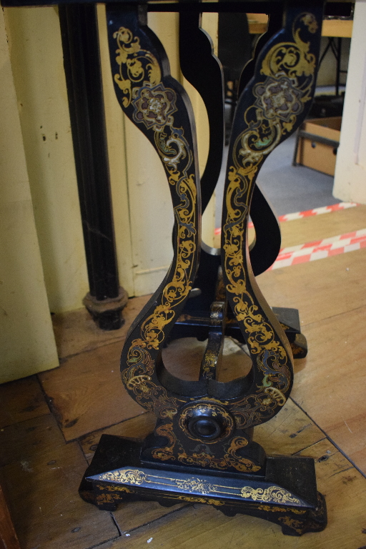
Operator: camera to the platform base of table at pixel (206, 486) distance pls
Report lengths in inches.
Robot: The camera sees the platform base of table at pixel (206, 486) at a depth of 43.2 inches.
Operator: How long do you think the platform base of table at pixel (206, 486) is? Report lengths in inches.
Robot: Based on the photo, the length of the platform base of table at pixel (206, 486) is estimated at 13.4 inches.
